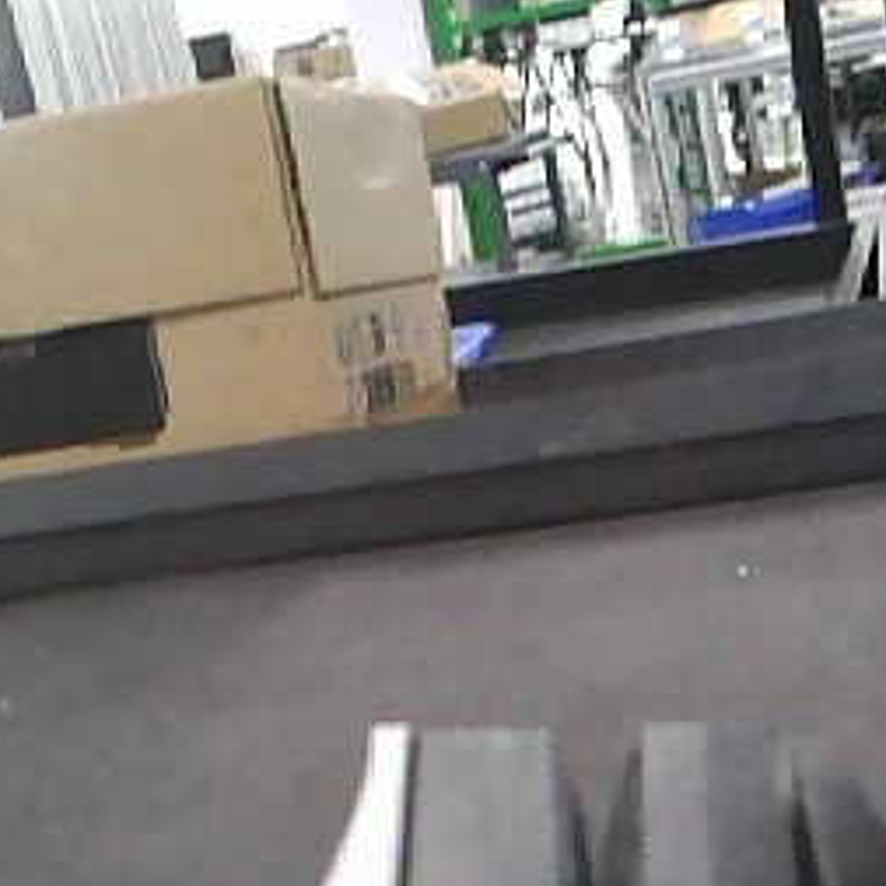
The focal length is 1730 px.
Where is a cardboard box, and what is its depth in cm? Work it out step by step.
Location: (201, 267)
Edge pixels: (9, 126), (63, 469)
Apparent span = √((63 - 9)² + (469 - 126)²) = 347 px
Actual span ≈ 21.1 cm
Depth = focal length × actual span / apparent span = 1730 × 21.1 / 347 = 105.2 cm
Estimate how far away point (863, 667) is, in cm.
74.6
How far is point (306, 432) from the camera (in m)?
1.020
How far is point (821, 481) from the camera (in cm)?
97.2
